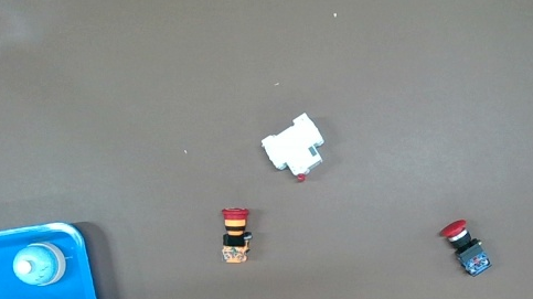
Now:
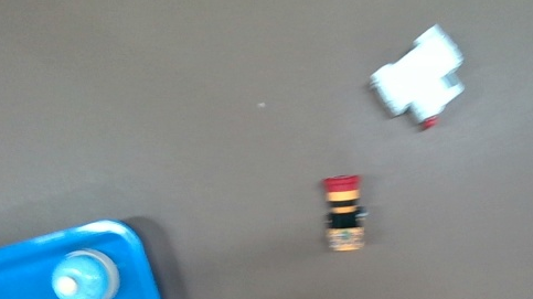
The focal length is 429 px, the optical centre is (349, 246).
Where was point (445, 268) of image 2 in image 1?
[307, 283]
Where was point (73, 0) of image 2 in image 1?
[58, 63]
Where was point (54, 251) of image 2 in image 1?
[18, 240]
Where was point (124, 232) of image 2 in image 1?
[72, 232]
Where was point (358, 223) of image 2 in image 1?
[245, 243]
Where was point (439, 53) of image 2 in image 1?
[308, 131]
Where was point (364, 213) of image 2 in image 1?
[249, 236]
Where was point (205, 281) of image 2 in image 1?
[130, 275]
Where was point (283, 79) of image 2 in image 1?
[201, 136]
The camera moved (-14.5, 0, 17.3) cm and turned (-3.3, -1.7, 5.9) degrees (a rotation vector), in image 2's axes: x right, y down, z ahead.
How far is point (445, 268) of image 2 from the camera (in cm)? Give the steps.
Same point in image 1: (307, 283)
Lens distortion: small
Corrected for the turn = (307, 283) rotated by (3.3, 1.7, -5.9) degrees = (323, 262)
Parallax in x = 323 - 445 = -122 px
Pixels from centre = 323 - 349 = -26 px
Depth = (focal length × move right - pixels from centre × move ahead) / parallax = (429 × (-14.5) - (-26) × 17.3) / (-122) = (-6220.5 - (-449.8)) / (-122) = -5770.7 / (-122) = 47.3 cm
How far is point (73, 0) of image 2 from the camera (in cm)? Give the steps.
Same point in image 1: (58, 63)
Lens distortion: small
Corrected for the turn = (58, 63) rotated by (3.3, 1.7, -5.9) degrees = (51, 68)
Parallax in y = 68 - 0 = 68 px
Pixels from centre = 68 - 246 = -178 px
Depth = (focal length × move down - pixels from centre × move ahead) / parallax = (429 × 0 - (-178) × 17.3) / 68 = (0 - (-3079.4)) / 68 = 3079.4 / 68 = 45.3 cm
